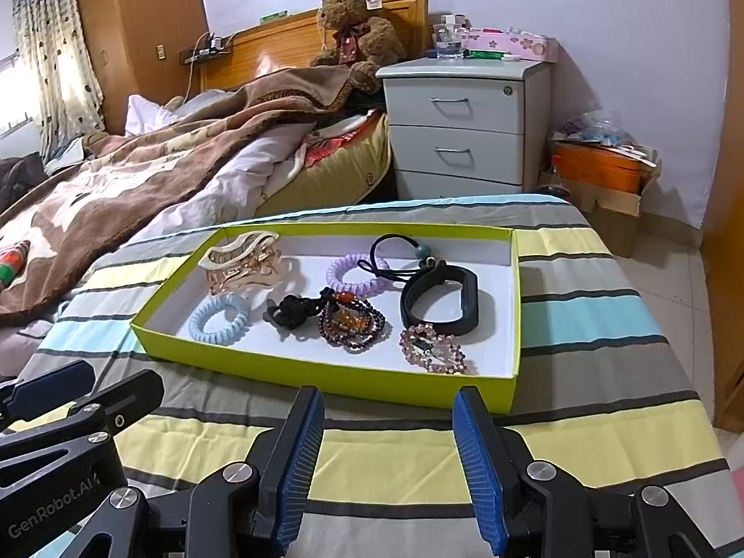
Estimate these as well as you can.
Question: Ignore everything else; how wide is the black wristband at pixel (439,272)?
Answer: Roughly 53 mm.

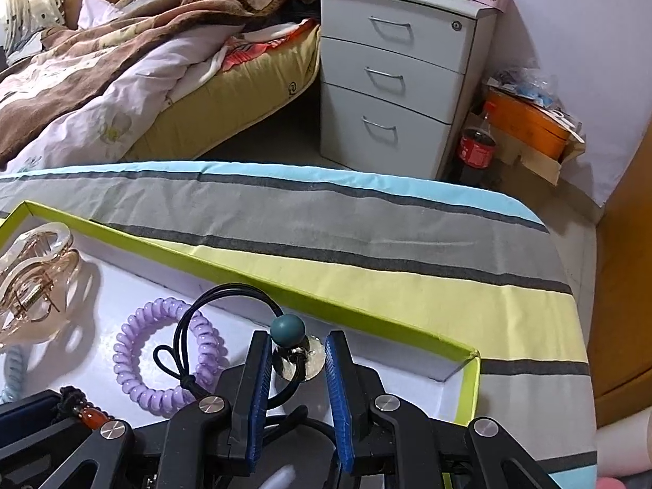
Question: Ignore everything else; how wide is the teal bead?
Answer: Roughly 13 mm.

